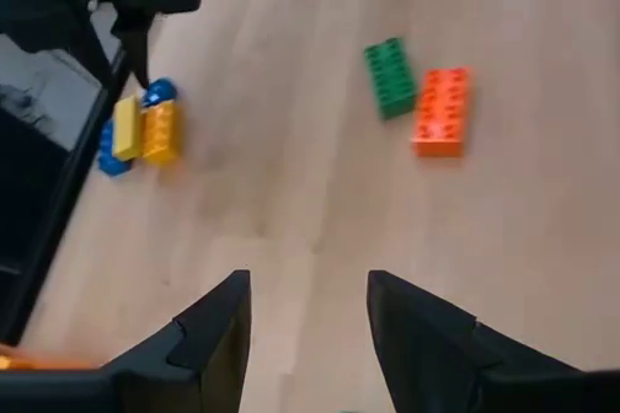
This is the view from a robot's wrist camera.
Not the length, the width: how wide is the green block at 394,84?

I'd estimate 0.030 m.

Camera-to-green block at 394,84 range?

0.306 m.

